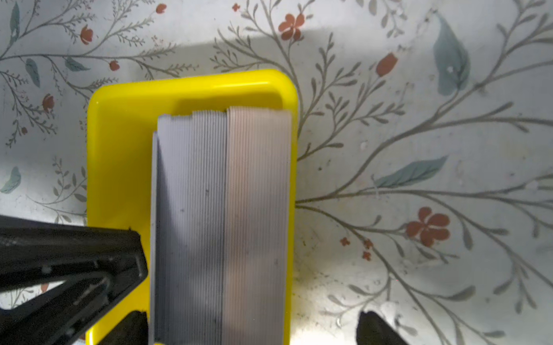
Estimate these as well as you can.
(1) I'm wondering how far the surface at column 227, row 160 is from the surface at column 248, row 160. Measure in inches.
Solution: 0.3 in
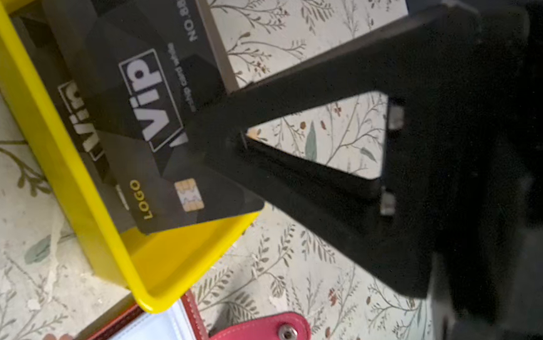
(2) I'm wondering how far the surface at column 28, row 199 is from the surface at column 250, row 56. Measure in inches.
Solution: 6.9 in
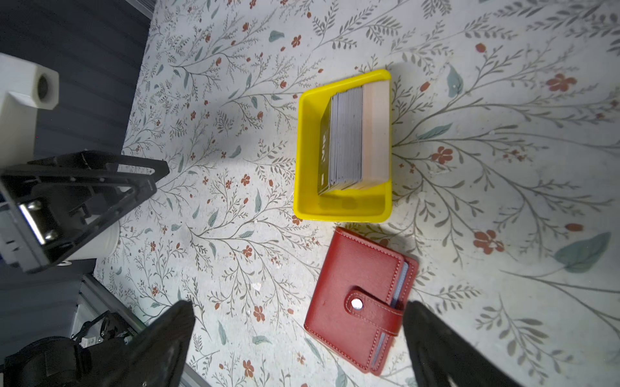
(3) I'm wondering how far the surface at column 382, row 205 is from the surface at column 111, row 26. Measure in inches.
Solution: 31.6 in
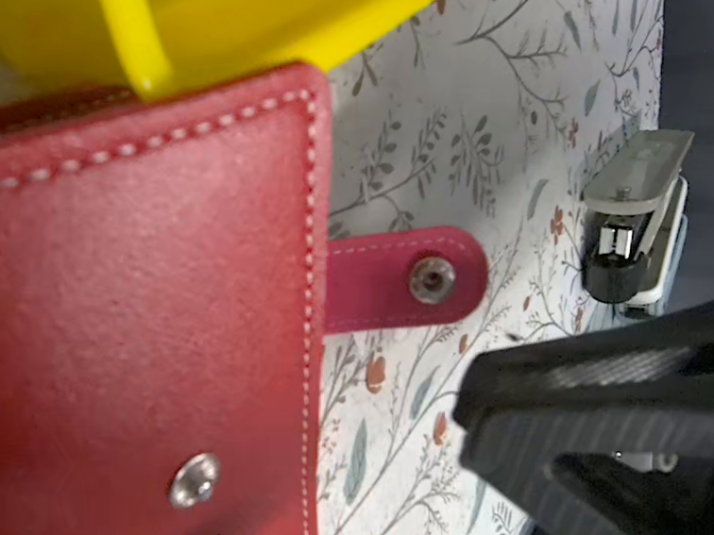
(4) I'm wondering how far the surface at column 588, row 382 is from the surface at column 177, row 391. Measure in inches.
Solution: 3.6 in
